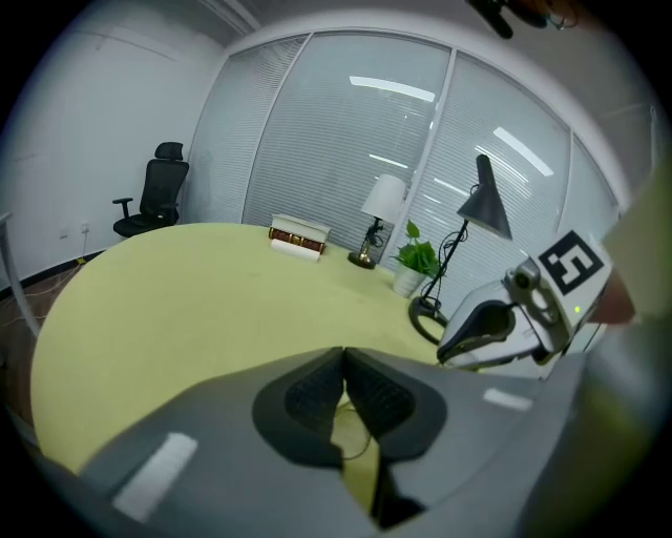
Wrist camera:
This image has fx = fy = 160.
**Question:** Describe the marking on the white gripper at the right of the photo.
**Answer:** It has a square black marker with a blocky white pattern inside.

**Question:** What depth does the camera see the spot at pixel x=373, y=274 at in cm? Digits only.
**Answer:** 61.6

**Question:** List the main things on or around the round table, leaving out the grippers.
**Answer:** Two lamps, potted plant, books, office chair

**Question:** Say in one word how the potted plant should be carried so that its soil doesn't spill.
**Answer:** Upright

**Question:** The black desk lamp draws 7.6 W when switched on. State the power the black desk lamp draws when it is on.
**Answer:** 7.6 W

**Question:** So how far away from us is the small white lamp at x=379, y=209 in this picture in cm? Digits only.
**Answer:** 57.2

**Question:** Guess how far the spot at pixel x=255, y=201 is from the lens. Report lengths in cm. Digits only.
**Answer:** 105.4

